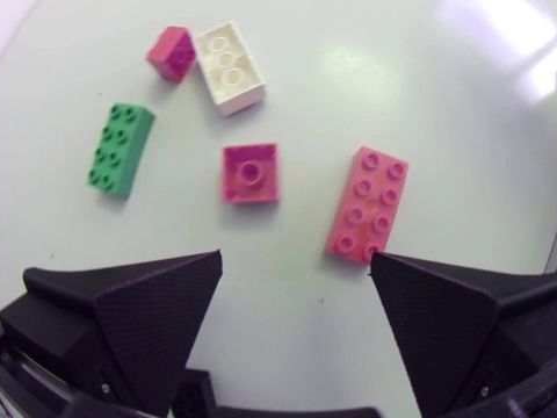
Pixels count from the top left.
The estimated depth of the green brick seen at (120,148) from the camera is 15.3cm.
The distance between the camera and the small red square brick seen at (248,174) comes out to 14.4cm.
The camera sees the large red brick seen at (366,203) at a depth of 13.8cm.
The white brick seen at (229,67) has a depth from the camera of 14.8cm.
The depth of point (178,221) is 16.7cm.
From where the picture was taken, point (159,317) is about 6.9cm away.
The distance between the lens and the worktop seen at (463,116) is 15.5cm.
